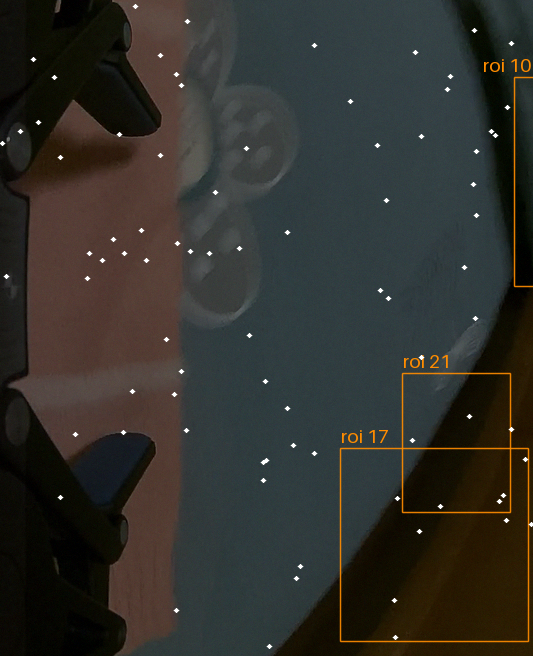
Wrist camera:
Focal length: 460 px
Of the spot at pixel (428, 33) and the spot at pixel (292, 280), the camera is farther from the spot at pixel (428, 33).
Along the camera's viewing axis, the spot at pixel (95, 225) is 136 mm out.
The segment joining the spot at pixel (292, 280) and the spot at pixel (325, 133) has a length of 86 mm.
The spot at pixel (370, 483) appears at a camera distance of 307 mm.
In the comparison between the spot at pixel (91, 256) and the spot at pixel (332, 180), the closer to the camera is the spot at pixel (91, 256).
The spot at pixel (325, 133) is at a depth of 240 mm.
